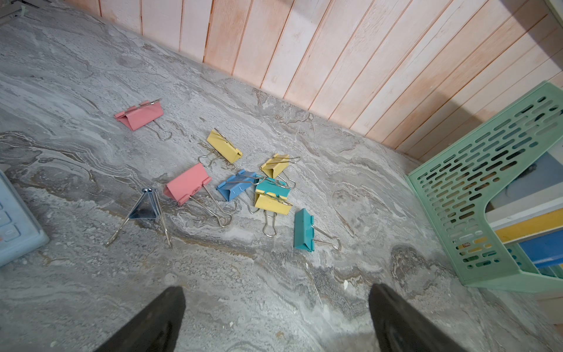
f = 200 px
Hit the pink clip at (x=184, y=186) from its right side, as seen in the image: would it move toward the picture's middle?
no
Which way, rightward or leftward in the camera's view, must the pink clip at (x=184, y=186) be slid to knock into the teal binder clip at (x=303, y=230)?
rightward
